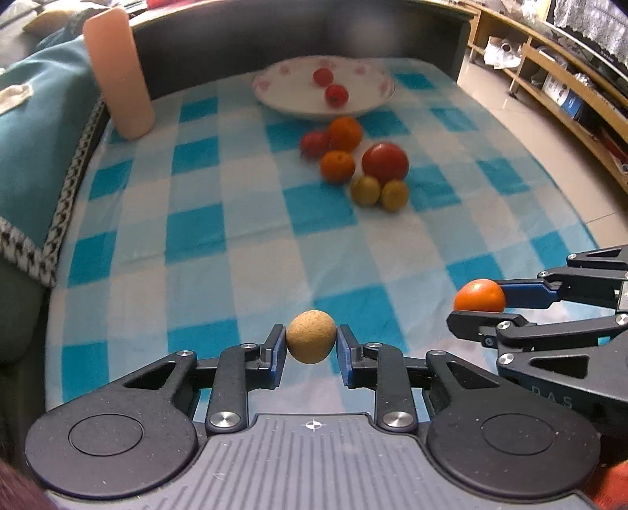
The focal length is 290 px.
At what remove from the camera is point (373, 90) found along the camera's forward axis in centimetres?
33.8

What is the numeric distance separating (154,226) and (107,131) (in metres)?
0.245

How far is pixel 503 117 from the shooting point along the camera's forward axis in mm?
899

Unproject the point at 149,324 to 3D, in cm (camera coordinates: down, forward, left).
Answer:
(4.5, 19.6, 12.5)

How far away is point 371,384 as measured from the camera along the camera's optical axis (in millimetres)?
100

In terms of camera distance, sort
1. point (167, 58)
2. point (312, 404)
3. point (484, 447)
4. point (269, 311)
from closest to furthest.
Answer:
1. point (484, 447)
2. point (312, 404)
3. point (269, 311)
4. point (167, 58)

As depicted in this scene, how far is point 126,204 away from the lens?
0.841ft

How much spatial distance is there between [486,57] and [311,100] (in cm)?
136.1

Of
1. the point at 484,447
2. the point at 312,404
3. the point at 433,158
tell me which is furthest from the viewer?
the point at 433,158

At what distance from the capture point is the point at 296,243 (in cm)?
23.4

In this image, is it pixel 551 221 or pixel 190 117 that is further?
pixel 190 117

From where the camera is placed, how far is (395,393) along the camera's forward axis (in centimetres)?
7.3

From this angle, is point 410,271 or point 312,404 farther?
point 410,271

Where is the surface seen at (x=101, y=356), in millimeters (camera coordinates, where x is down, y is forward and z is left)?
(72, 179, 167)

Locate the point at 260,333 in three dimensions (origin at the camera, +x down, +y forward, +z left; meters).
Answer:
(0.048, 0.197, 0.037)

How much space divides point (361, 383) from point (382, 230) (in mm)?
163

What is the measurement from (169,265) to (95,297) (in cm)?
7.9

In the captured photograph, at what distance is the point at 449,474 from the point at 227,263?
209mm

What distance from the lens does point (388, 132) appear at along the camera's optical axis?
1.021ft

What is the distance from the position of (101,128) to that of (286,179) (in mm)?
323

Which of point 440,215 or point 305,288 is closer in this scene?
point 305,288

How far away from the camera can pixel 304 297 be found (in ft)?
0.692

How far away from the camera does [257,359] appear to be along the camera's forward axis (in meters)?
0.107
